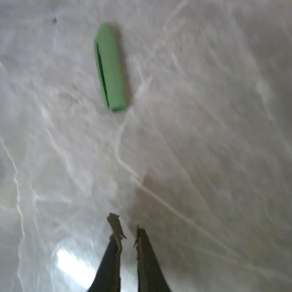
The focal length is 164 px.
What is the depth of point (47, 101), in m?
0.13
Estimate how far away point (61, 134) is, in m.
0.12
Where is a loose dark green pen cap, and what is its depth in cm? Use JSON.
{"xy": [111, 67], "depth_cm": 11.4}
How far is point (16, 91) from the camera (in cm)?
13.1
